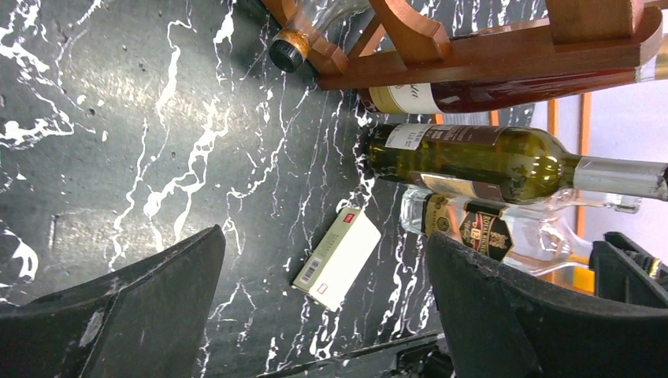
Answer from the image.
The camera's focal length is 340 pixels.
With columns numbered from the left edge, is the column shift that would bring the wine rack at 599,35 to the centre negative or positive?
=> Negative
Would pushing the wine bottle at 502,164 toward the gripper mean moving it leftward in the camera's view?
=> Yes
